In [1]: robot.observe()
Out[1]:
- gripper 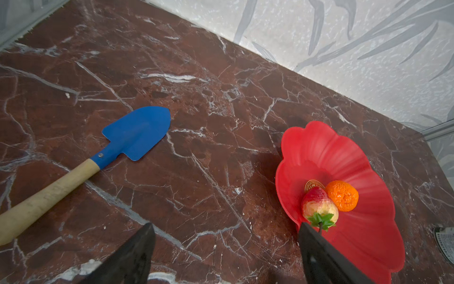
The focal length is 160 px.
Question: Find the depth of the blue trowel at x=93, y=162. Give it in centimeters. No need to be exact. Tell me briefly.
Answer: I'd estimate 19cm.

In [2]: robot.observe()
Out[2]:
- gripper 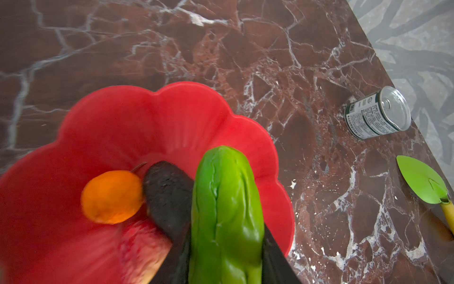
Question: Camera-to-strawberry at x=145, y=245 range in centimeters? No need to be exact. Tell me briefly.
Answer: Estimated at 14cm.

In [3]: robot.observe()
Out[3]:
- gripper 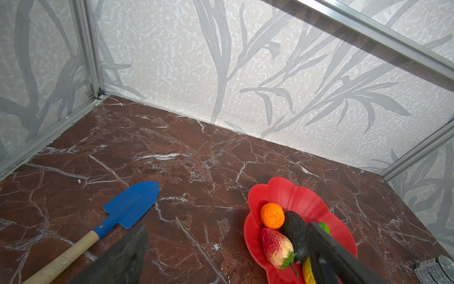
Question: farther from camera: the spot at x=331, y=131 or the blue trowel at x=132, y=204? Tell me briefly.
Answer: The spot at x=331, y=131 is the more distant one.

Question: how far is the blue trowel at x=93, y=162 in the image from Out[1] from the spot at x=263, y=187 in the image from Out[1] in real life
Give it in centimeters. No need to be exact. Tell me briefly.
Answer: About 24cm.

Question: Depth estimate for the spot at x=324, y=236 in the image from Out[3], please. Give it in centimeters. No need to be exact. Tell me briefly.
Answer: It's roughly 8cm from the lens.

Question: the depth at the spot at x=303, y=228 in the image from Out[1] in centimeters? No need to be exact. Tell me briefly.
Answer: About 9cm from the camera.

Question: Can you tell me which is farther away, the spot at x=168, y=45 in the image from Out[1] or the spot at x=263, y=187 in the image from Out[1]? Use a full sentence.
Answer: The spot at x=168, y=45 in the image from Out[1] is more distant.

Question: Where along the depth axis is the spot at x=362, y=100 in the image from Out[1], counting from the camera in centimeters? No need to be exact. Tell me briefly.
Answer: 56cm.

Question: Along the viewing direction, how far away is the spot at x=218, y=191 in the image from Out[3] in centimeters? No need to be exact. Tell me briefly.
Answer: It's 38cm away.

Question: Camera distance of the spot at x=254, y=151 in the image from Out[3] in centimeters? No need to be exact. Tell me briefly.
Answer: It's 53cm away.

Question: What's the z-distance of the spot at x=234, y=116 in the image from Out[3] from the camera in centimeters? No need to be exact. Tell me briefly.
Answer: 59cm, roughly.

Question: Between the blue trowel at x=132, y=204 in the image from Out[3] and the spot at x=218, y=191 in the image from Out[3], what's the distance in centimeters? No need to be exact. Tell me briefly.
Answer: 17cm

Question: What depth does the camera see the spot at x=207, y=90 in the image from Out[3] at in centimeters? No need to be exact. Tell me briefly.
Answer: Around 53cm.

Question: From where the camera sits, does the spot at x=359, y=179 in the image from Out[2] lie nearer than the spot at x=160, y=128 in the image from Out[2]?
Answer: no

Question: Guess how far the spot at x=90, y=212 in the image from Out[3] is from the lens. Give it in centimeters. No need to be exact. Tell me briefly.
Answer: Looks like 27cm.

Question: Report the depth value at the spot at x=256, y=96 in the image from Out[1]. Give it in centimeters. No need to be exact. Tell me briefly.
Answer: That's 37cm.

